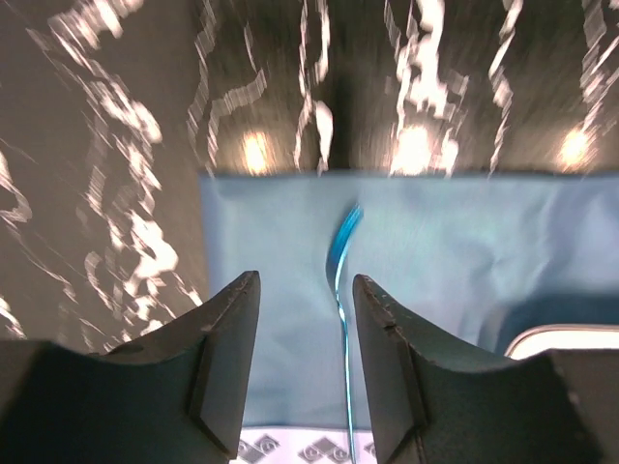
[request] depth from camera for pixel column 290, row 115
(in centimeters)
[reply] ~20.4 centimeters
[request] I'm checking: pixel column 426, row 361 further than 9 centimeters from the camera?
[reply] no
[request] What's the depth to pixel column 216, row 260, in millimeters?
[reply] ~238 millimeters
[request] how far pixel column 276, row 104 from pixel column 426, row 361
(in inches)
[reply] ~6.7 inches
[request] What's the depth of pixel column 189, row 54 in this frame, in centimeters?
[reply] ~19.6 centimeters
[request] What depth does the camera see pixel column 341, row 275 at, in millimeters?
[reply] ~235 millimeters
